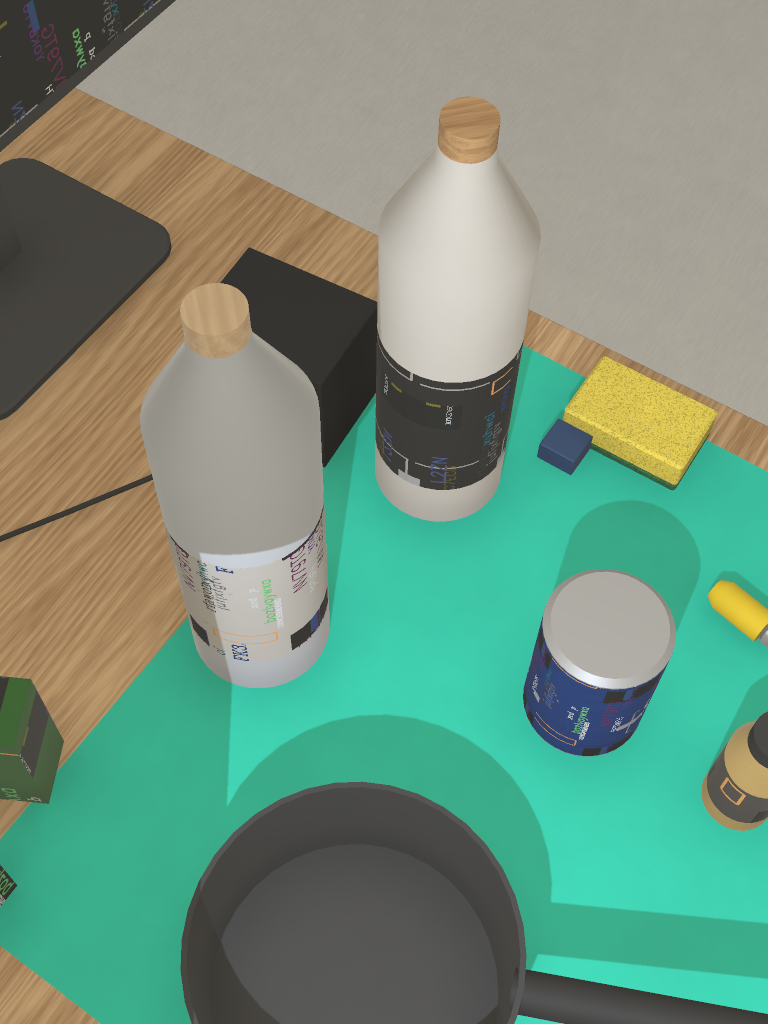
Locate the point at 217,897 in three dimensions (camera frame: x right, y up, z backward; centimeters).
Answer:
(-8.8, -20.5, -68.4)

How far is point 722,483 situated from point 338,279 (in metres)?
0.33

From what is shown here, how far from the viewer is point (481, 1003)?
2.323ft

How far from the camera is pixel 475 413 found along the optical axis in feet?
2.53

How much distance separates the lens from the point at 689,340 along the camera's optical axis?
2129mm

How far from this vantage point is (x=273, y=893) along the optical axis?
737mm

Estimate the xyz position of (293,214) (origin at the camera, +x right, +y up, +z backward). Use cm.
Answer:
(-7.2, 23.5, -102.0)

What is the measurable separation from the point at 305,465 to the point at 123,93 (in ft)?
6.55

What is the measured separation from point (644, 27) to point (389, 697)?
2100mm

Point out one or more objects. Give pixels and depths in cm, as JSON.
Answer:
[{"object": "block", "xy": [564, 446], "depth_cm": 88.6}, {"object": "bottle", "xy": [451, 319], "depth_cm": 69.3}]

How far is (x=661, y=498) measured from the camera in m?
0.89

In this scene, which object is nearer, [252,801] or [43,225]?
[252,801]

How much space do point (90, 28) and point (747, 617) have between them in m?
0.60

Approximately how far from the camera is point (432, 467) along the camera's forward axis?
32.20 inches

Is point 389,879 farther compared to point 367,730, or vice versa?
point 367,730

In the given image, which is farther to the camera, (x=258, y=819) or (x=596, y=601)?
(x=596, y=601)

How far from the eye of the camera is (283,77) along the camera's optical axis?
96.39 inches

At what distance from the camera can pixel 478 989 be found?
0.71 meters
